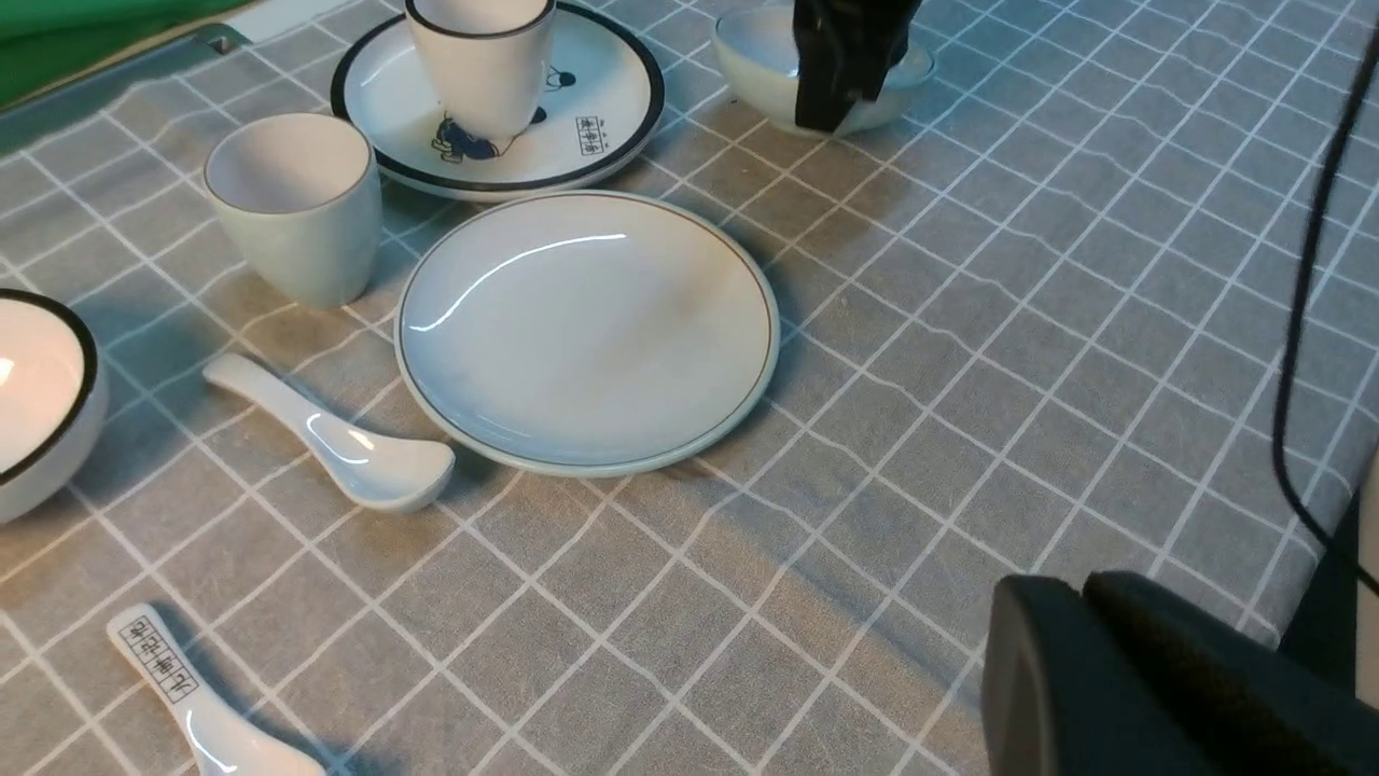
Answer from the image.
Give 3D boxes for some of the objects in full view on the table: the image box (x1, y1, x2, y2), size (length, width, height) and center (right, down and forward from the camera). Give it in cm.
white ceramic spoon: [204, 354, 456, 513], [13.4, 3.4, 2.1], [-15.9, 2.1, 42.4] cm
white plate with black rim: [394, 191, 781, 477], [17.5, 16.9, 1.8], [-4.8, -2.8, 47.3] cm

